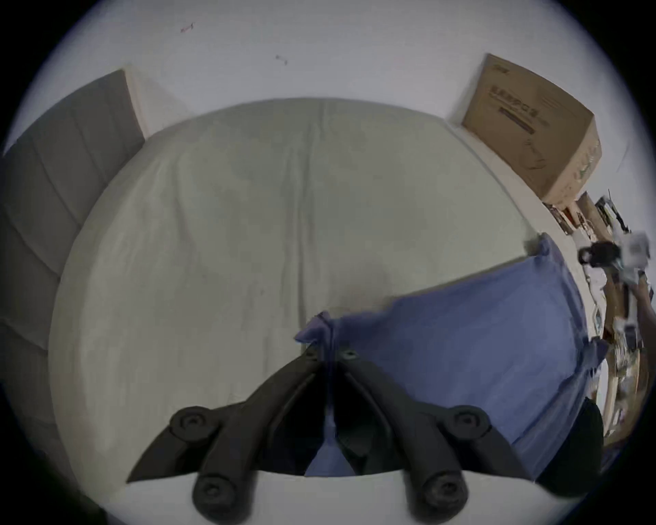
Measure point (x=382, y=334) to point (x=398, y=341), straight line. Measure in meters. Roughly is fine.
0.02 m.

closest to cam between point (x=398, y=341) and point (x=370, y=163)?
Point (x=398, y=341).

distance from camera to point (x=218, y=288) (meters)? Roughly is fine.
0.17 m.

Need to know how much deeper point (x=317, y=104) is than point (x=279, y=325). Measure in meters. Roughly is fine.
0.37 m.

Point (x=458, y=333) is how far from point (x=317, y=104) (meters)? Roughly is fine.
0.74 m.

